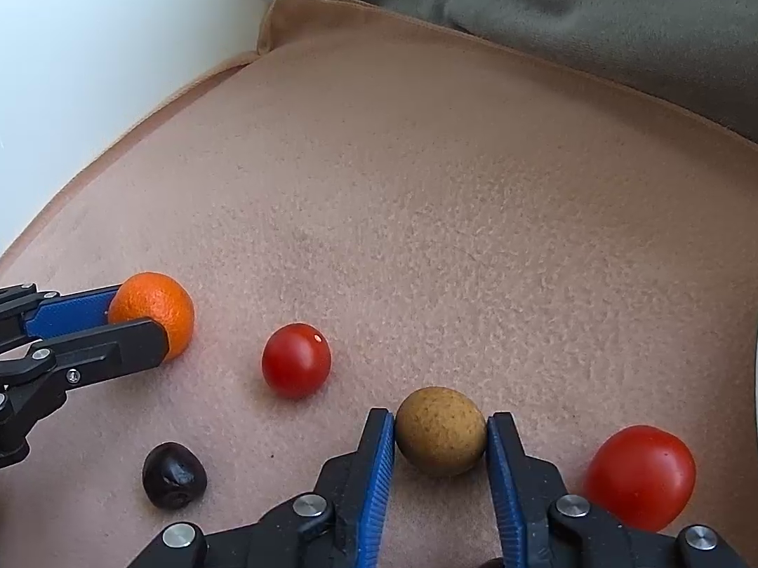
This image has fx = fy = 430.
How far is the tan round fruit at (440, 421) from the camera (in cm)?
12.4
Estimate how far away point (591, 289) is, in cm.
15.6
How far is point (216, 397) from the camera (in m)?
0.14
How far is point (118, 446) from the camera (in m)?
0.14
